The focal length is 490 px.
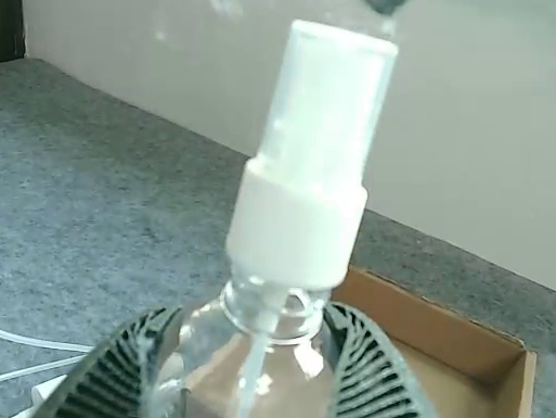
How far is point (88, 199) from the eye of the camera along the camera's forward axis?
430 millimetres

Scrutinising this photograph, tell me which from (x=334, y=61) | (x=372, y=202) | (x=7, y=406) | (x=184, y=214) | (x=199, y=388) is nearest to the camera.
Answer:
(x=334, y=61)

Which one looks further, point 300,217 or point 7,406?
point 7,406

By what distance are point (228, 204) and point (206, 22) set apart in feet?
0.692

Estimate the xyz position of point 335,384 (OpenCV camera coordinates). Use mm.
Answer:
(11, 33, 92)

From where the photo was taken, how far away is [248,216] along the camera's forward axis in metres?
0.086

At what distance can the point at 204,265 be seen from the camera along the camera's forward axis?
0.380 metres

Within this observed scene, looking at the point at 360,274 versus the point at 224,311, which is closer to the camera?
the point at 224,311

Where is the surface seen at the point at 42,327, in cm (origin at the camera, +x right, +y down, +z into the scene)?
(-14.7, 7.4, 30.1)

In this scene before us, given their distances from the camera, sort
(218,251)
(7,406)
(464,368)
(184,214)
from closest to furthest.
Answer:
(7,406), (464,368), (218,251), (184,214)

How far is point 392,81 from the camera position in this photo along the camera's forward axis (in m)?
0.452

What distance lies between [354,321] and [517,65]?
0.367 m

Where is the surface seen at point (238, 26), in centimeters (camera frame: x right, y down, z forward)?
(-4.1, -19.0, 51.4)

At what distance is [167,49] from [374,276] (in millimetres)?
382

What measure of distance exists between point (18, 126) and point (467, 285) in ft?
1.569

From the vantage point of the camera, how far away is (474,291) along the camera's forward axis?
1.366ft

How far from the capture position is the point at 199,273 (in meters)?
0.372

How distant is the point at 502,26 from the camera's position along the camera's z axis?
394mm

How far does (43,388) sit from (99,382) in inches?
7.47

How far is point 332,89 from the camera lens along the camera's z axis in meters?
0.075

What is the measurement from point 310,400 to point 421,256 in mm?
374

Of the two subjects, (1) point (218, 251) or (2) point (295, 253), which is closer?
(2) point (295, 253)

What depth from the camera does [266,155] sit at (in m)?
0.083
